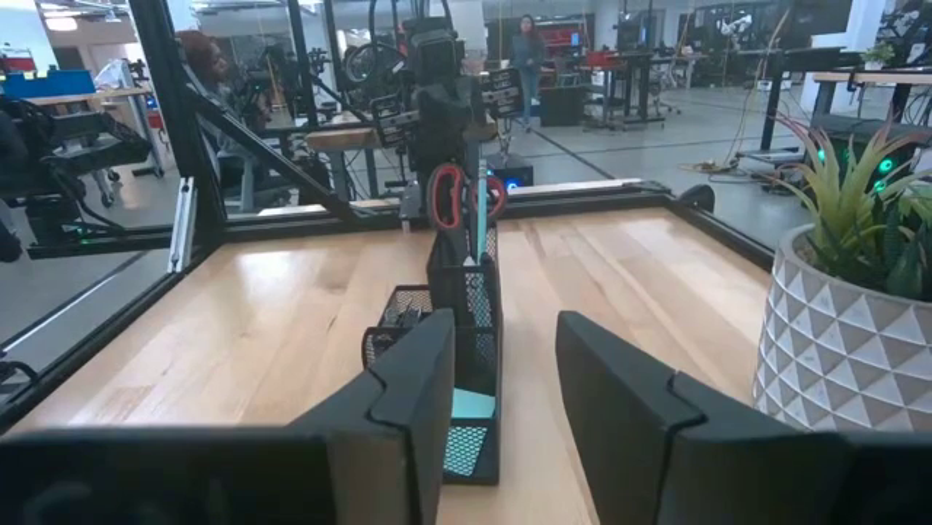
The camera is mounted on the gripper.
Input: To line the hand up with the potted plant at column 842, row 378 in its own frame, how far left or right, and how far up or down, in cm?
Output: Right 18 cm / down 8 cm.
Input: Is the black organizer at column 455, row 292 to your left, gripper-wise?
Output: Yes.
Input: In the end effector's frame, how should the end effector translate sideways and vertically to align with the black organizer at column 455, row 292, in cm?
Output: Left 2 cm / down 9 cm.
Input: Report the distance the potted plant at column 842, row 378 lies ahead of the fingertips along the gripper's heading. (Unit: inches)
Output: About 4 in.
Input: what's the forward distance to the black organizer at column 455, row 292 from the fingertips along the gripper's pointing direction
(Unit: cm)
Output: About 22 cm.
